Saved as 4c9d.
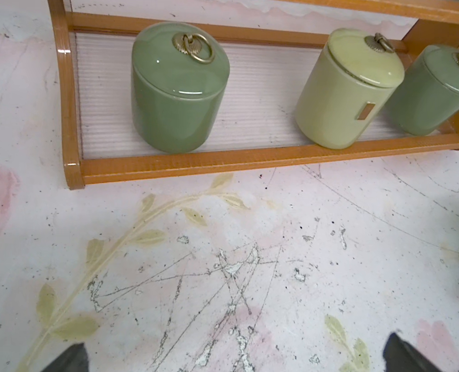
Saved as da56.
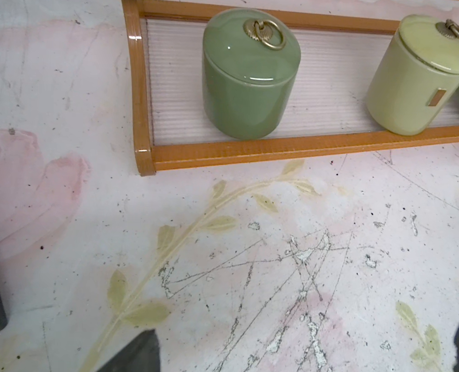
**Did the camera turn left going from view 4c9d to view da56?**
yes

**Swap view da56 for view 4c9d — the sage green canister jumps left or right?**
left

